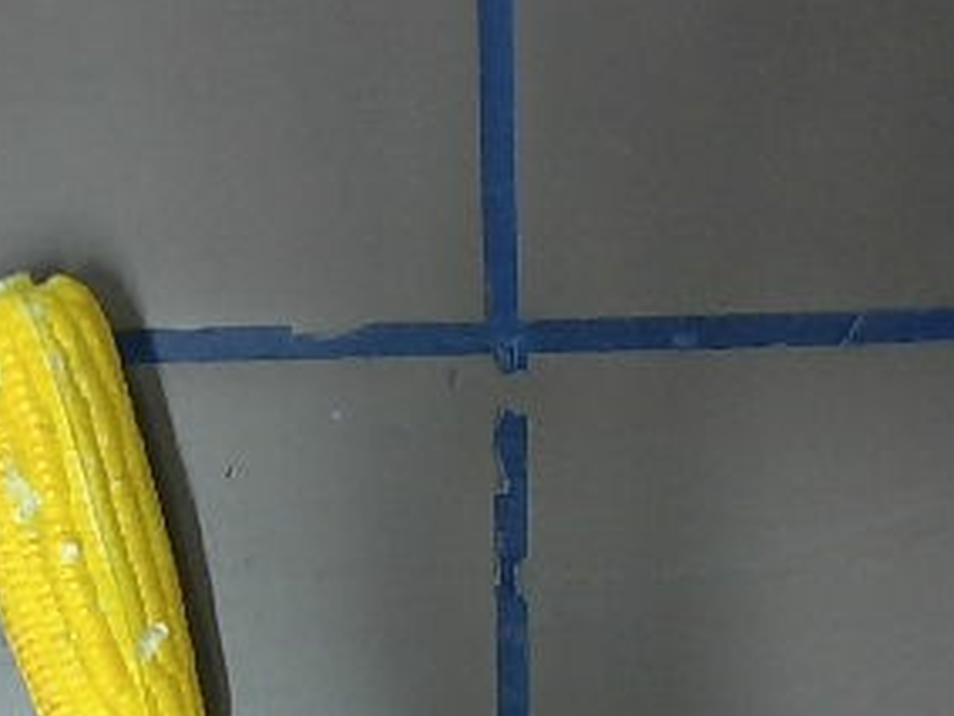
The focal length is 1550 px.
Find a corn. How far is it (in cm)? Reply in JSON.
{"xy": [35, 421], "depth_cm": 40.1}
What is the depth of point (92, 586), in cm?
41.3
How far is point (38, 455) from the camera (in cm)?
40.3
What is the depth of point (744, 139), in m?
0.449
